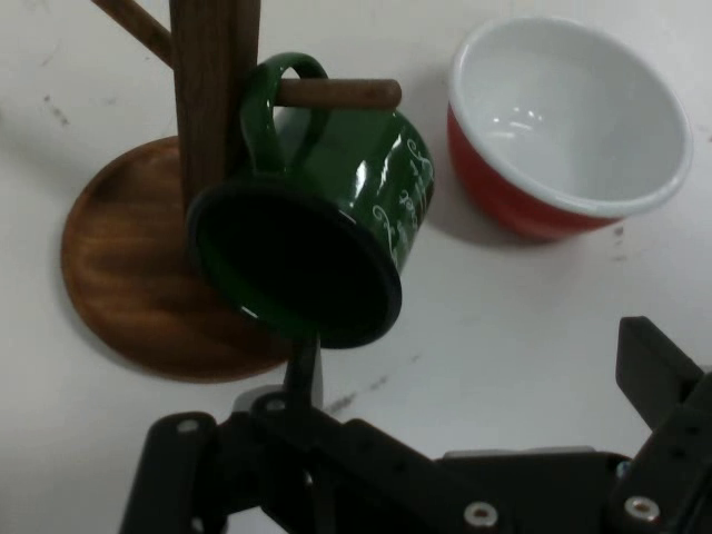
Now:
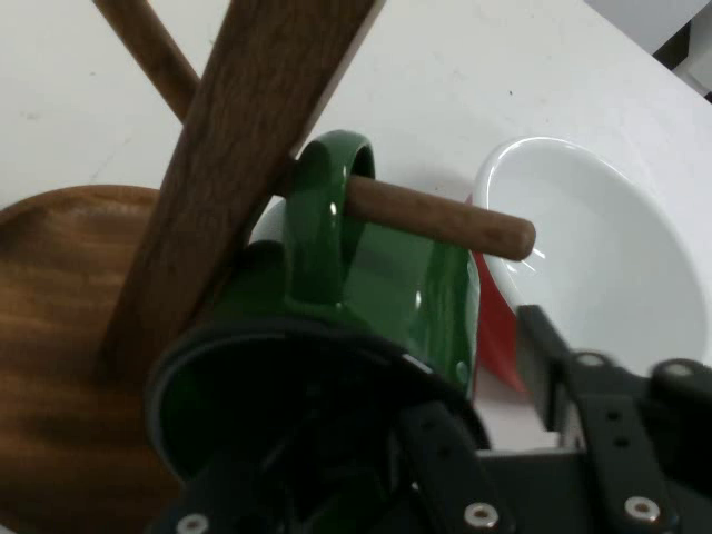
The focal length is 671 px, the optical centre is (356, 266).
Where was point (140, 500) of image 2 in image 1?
[232, 341]
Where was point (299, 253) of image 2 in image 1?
[257, 138]
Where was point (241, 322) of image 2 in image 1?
[232, 189]
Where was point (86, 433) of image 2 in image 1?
[188, 305]
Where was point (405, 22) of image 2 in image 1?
out of view
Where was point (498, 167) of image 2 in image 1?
[471, 50]
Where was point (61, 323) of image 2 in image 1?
[159, 237]
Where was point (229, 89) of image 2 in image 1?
[186, 44]
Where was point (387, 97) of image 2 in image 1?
[390, 14]
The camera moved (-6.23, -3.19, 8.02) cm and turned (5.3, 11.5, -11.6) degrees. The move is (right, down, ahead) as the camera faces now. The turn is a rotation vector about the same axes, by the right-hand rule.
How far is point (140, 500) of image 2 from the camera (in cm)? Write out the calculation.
In image 1: (232, 341)
Lens distortion: small
Without the rotation = (232, 341) rotated by (-5.3, -11.5, 11.6) degrees = (63, 368)
Parallax in y = 368 - 500 = -132 px
Pixels from centre = 368 - 266 = 102 px
Depth = (focal length * move down - pixels from centre * move ahead) / parallax = (671 * (-3.19) - 102 * 8.02) / (-132) = (-2140.49 - 818.04) / (-132) = -2958.53 / (-132) = 22.4 cm
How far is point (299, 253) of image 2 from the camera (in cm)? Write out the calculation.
In image 1: (257, 138)
Lens distortion: small
Without the rotation = (257, 138) rotated by (-5.3, -11.5, 11.6) degrees = (140, 165)
Parallax in x = 140 - 299 = -159 px
Pixels from centre = 140 - 356 = -216 px
Depth = (focal length * move right - pixels from centre * move ahead) / parallax = (671 * (-6.23) - (-216) * 8.02) / (-159) = (-4180.33 - (-1732.32)) / (-159) = -2448.01 / (-159) = 15.4 cm
